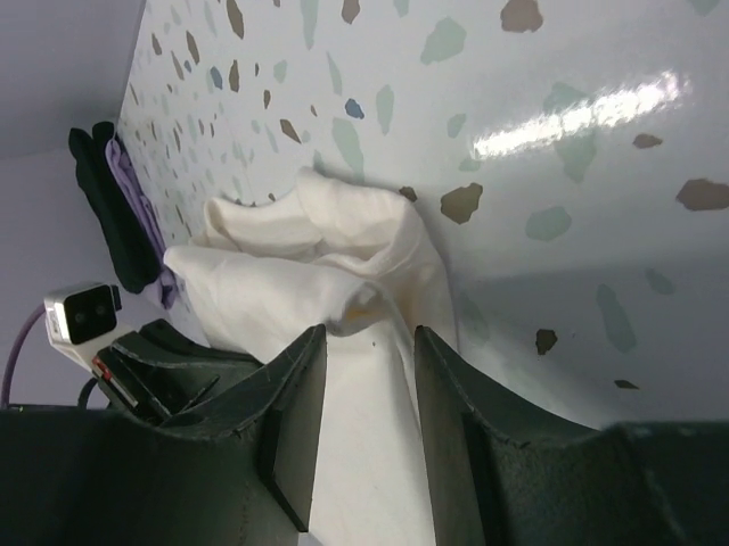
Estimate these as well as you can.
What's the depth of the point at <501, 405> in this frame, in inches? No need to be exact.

Depth: 3 inches.

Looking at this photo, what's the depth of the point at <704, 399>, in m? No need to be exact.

Its depth is about 0.10 meters.

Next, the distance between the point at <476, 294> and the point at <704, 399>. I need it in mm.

It comes to 66 millimeters.

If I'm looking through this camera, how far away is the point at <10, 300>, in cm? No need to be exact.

About 70 centimeters from the camera.

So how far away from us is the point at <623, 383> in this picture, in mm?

The camera is 114 millimeters from the point at <623, 383>.

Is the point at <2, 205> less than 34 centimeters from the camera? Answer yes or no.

no

